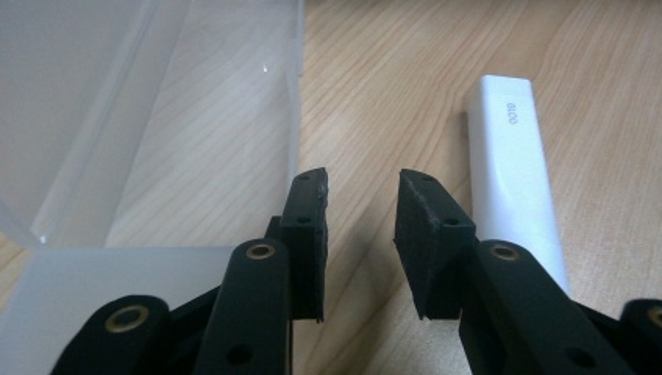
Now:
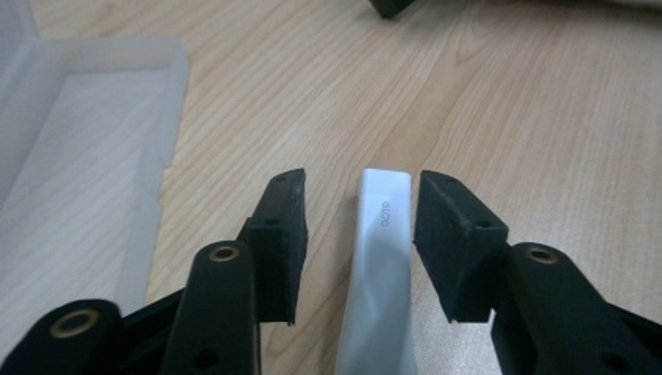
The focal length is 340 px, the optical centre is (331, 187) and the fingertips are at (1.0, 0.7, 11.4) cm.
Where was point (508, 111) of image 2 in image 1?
[616, 38]
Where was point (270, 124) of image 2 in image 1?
[369, 48]
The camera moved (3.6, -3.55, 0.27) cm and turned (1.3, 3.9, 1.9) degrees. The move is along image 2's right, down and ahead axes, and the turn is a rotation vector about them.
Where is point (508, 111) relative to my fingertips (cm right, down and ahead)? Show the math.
In image 1: (616, 38)
Lens distortion: small
With the camera's turn undone = (616, 38) rotated by (-1.3, -3.9, -1.9) degrees = (572, 46)
Shift in y = 46 − 111 = -65 px
Pixels from centre = 46 − 187 = -141 px
Depth = (focal length × move down − pixels from centre × move ahead) ÷ shift = (340 × (-3.55) − (-141) × 0.27) ÷ (-65) = (-1207 − (-38.07)) ÷ (-65) = -1168.93 ÷ (-65) = 18.0 cm
Right of the camera = (x − centre x) × depth ÷ focal length = (508 − 331) × 18.0 ÷ 340 = 9.4 cm
Down from the camera = (y − centre y) × depth ÷ focal length = (111 − 187) × 18.0 ÷ 340 = -4.0 cm
Offset = (right, down, depth) − fingertips = (9.4, -4.0, 18.0) − (1.0, 0.7, 11.4) = (8.4, -4.7, 6.6) cm
Would the fingertips close on that exact spot? no
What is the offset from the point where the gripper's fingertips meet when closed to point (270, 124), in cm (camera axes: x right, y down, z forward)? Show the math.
In image 1: (369, 48)
Lens distortion: small
With the camera's turn undone = (369, 48) rotated by (-1.3, -3.9, -1.9) degrees = (341, 57)
Shift in x = 341 − 270 = 71 px
Pixels from centre = 341 − 331 = 10 px
Depth = (focal length × move right − pixels from centre × move ahead) ÷ shift = (340 × 3.6 − 10 × 0.27) ÷ 71 = (1224 − 2.7) ÷ 71 = 1221.3 ÷ 71 = 17.2 cm
Right of the camera = (x − centre x) × depth ÷ focal length = (270 − 331) × 17.2 ÷ 340 = -3.1 cm
Down from the camera = (y − centre y) × depth ÷ focal length = (124 − 187) × 17.2 ÷ 340 = -3.2 cm
Offset = (right, down, depth) − fingertips = (-3.1, -3.2, 17.2) − (1.0, 0.7, 11.4) = (-4.1, -3.9, 5.8) cm
Would the fingertips close on that exact spot? no
